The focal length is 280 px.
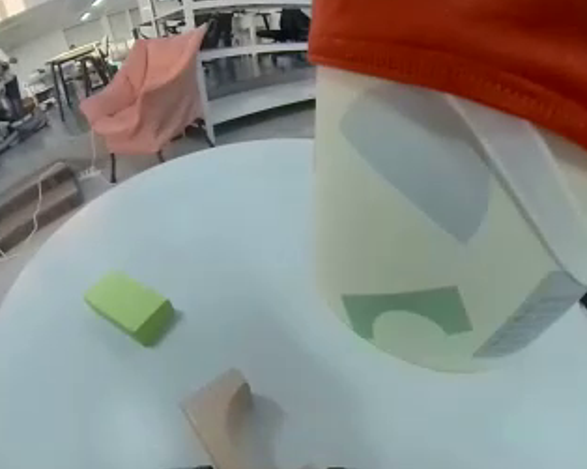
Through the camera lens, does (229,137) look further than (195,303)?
Yes

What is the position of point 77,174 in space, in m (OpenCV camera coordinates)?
(-1.638, -0.574, 1.943)

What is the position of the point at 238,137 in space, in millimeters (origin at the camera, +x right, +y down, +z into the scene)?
(-415, -771, 2260)

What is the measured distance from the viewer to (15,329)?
0.147 metres

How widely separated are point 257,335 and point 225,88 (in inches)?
121.12

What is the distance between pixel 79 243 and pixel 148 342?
0.484 feet

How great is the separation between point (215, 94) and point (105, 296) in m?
2.999

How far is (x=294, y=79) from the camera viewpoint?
3.296 metres

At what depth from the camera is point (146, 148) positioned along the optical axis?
155.5cm

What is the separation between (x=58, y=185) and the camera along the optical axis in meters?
1.661

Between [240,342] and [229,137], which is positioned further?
[229,137]

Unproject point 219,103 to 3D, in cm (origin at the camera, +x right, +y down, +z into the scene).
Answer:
(-62.3, -118.3, 251.7)

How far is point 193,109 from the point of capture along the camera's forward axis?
1.714 m

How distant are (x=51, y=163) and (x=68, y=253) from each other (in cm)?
233.1

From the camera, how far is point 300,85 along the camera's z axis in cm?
300.7

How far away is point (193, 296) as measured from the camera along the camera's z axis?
0.171m

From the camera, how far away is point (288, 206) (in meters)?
0.249

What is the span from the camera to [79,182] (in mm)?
1868

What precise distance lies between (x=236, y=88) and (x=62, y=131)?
1.789 metres

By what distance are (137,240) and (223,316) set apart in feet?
0.380
